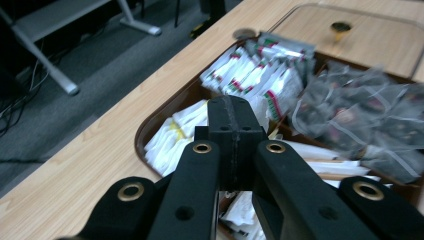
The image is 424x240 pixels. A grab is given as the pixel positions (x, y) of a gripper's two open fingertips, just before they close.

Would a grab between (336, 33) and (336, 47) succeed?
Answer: Yes

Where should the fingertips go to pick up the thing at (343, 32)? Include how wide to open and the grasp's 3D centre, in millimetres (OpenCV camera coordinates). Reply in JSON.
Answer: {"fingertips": [[321, 38], [352, 41]], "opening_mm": 50, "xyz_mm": [224, -142, 384]}

